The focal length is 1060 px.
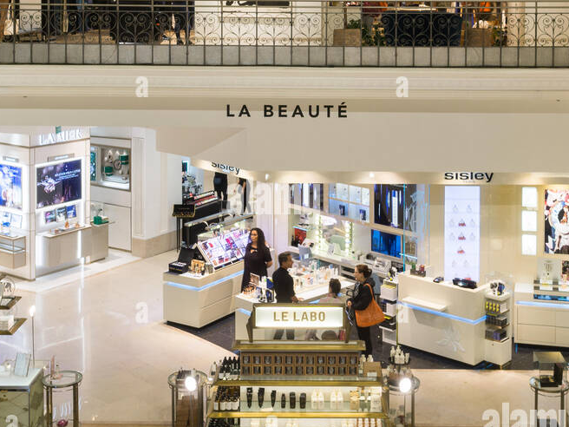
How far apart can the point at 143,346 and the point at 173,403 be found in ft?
11.4

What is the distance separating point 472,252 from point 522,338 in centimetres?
130

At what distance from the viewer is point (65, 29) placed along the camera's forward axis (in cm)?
1234

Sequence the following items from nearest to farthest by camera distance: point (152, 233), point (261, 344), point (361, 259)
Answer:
point (261, 344) < point (361, 259) < point (152, 233)

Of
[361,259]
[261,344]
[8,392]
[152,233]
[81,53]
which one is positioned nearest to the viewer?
[261,344]

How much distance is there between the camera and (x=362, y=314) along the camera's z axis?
1182 centimetres

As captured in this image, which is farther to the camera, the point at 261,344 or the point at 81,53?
the point at 81,53

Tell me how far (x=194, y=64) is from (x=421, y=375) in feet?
15.3

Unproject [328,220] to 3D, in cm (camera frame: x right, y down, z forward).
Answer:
(68, 12, 1650)

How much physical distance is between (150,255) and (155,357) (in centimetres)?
580

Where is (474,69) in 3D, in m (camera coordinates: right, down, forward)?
(2.17, -1.63, 12.20)

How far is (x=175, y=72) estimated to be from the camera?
12.3 meters

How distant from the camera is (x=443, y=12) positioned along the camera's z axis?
12594 mm

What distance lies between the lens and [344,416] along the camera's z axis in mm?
8373

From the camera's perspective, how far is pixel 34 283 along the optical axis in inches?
672

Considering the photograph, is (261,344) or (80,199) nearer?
(261,344)

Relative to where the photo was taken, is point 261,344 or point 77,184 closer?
point 261,344

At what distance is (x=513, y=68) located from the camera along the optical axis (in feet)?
40.1

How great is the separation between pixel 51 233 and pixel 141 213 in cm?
197

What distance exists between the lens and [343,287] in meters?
15.3

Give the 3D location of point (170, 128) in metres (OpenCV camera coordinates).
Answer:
(-1.41, -1.04, 13.15)

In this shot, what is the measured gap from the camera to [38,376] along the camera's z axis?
10.4m

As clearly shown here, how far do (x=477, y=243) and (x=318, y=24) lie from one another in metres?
3.59
